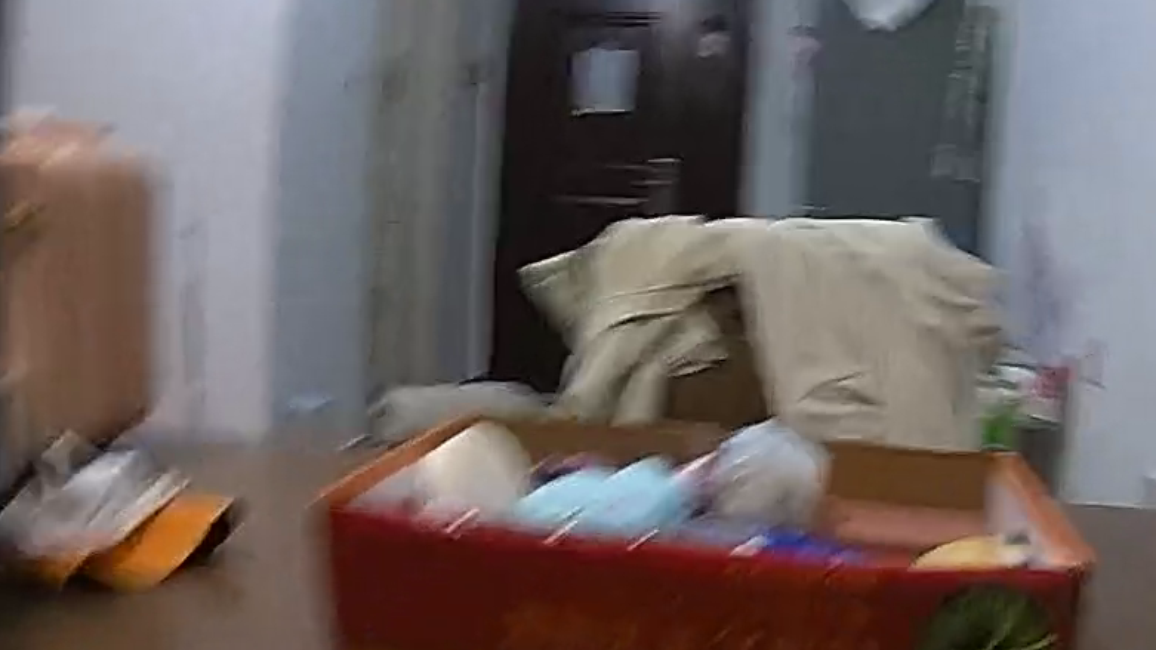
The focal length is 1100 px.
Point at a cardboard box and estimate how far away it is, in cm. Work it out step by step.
Pixel: (854, 632)
Opposite edges: (318, 539), (1082, 591)
Apparent span = sqrt((1082 - 318)**2 + (591 - 539)**2) = 766 px
True span ~ 32.4 cm
Depth = focal length * true span / apparent span = 1100 * 32.4 / 766 = 46.5 cm
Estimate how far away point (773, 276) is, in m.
1.324
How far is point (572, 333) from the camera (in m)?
1.394
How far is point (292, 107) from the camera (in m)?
2.807
